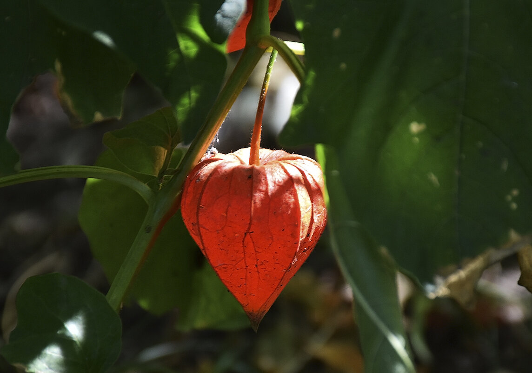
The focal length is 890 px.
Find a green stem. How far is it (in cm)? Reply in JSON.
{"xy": [181, 173], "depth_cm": 27.4}
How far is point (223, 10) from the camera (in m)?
0.24
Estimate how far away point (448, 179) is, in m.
0.22
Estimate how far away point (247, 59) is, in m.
0.26
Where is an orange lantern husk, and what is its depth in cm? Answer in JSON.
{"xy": [256, 221], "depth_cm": 26.3}
